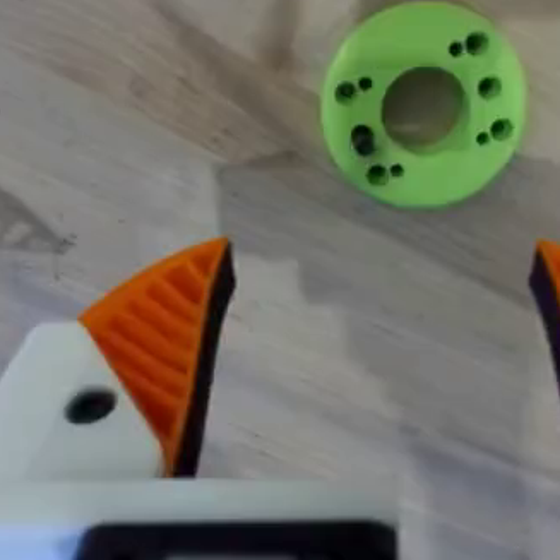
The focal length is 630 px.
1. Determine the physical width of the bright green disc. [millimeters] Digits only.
88
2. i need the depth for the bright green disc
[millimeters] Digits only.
260
